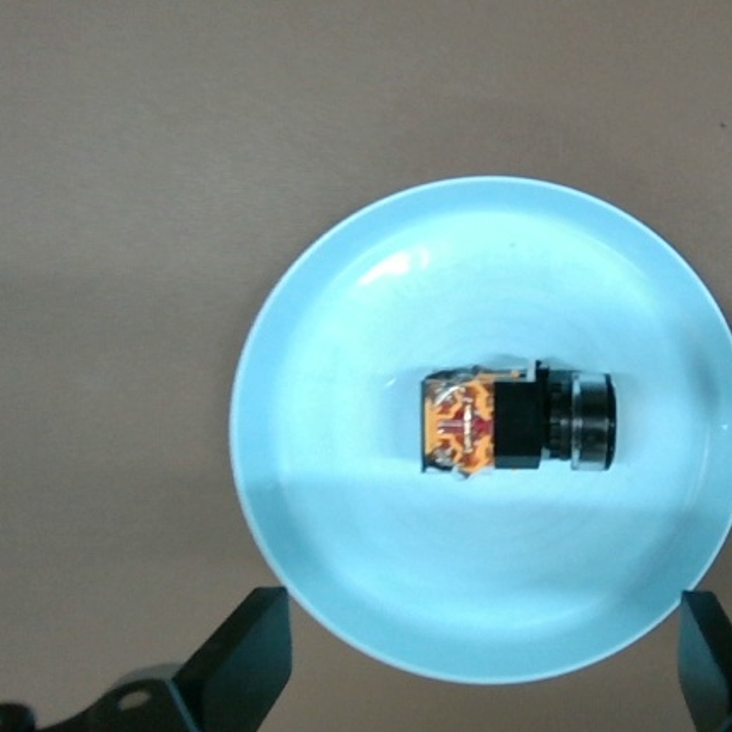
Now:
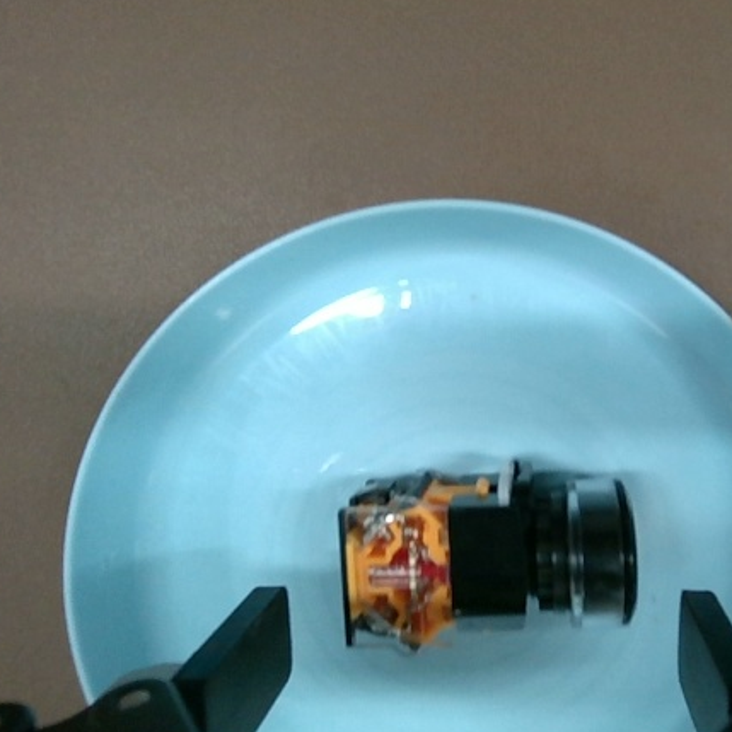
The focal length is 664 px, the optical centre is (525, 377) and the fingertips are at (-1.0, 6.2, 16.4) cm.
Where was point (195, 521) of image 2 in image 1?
[311, 394]
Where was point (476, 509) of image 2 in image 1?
[512, 384]
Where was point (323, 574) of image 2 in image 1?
[400, 431]
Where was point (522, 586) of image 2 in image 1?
[539, 441]
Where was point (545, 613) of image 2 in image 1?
[553, 458]
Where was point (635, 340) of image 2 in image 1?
[626, 282]
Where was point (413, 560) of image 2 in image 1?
[468, 417]
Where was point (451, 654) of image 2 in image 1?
[490, 481]
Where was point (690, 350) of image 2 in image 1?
[664, 291]
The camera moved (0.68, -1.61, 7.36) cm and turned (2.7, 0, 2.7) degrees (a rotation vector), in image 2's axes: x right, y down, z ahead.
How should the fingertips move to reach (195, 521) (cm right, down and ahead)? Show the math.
Same point in image 1: (311, 394)
Lens distortion: small
Without the rotation = (311, 394) rotated by (-2.7, 0, -2.7) degrees = (312, 435)
Disparity in x = 312 - 195 = 117 px
Pixels from centre = 312 - 525 = -213 px
Depth = (focal length × move right - pixels from centre × move ahead) / disparity = (664 × 0.68 - (-213) × 7.36) / 117 = (451.52 - (-1567.68)) / 117 = 2019.2 / 117 = 17.3 cm
Right of the camera = (x - centre x) × depth / focal length = (195 - 525) × 17.3 / 664 = -8.6 cm
Down from the camera = (y - centre y) × depth / focal length = (521 - 377) × 17.3 / 664 = 3.8 cm
Offset = (right, down, depth) - fingertips = (-8.6, 3.8, 17.3) - (-1.0, 6.2, 16.4) = (-7.6, -2.4, 0.9) cm
If I closed now, would that point be between the fingertips? no
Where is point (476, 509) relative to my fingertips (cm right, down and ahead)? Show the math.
Same point in image 1: (512, 384)
Lens distortion: small
Without the rotation = (512, 384) rotated by (-2.7, 0, -2.7) degrees = (513, 416)
Disparity in y = 416 - 509 = -93 px
Pixels from centre = 416 - 377 = 39 px
Depth = (focal length × move down - pixels from centre × move ahead) / disparity = (664 × (-1.61) - 39 × 7.36) / (-93) = (-1069.04 - 287.04) / (-93) = -1356.08 / (-93) = 14.6 cm
Right of the camera = (x - centre x) × depth / focal length = (476 - 525) × 14.6 / 664 = -1.1 cm
Down from the camera = (y - centre y) × depth / focal length = (509 - 377) × 14.6 / 664 = 2.9 cm
Offset = (right, down, depth) - fingertips = (-1.1, 2.9, 14.6) - (-1.0, 6.2, 16.4) = (-0.1, -3.3, -1.8) cm
If I closed now, would that point be between the fingertips? no
